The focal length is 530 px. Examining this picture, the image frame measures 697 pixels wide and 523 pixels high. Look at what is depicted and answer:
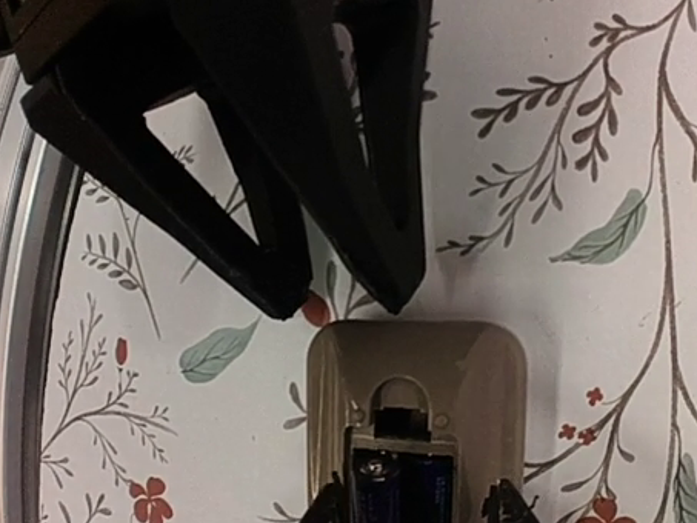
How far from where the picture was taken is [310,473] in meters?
0.113

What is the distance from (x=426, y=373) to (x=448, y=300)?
26mm

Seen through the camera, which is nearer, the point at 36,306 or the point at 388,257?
the point at 388,257

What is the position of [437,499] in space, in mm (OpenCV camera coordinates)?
(17, 49, 99)

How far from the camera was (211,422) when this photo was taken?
0.143m

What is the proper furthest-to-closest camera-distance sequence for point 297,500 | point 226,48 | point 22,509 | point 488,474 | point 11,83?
point 11,83 → point 22,509 → point 297,500 → point 488,474 → point 226,48

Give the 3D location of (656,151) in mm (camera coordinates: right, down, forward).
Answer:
(74, -26, 109)

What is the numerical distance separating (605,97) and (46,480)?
22.4 centimetres

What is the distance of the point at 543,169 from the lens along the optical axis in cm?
11.9

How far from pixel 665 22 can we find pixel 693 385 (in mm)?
94

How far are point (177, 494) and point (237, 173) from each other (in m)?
0.097

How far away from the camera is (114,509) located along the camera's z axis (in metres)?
0.154

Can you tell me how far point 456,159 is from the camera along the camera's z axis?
127 mm

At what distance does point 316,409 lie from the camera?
11.4 cm

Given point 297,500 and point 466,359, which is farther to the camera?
point 297,500

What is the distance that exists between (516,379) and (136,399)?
0.379 ft

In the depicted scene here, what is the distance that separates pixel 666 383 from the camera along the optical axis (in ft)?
0.339

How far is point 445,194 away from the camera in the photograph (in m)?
0.127

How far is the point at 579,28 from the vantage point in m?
0.119

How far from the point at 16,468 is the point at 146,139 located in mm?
167

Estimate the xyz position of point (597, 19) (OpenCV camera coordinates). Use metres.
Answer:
(0.065, -0.064, 0.117)

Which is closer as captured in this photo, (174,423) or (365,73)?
(365,73)

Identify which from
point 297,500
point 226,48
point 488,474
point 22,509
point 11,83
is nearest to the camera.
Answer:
point 226,48
